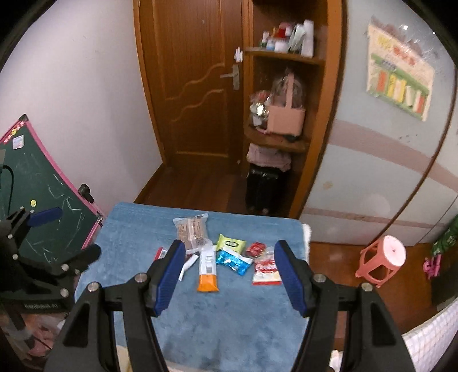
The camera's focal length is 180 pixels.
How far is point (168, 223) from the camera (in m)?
0.511
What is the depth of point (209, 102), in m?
1.206
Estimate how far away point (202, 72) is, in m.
1.029
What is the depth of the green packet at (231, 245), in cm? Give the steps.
True size ≈ 7.1 cm
Edge pixels: (217, 241), (243, 249)
Size in pixels = √((243 − 217)² + (249 − 241)²) = 27 px
Distance from the camera = focal length × true size / size in pixels = 180 × 7.1 / 27 = 47.3 cm
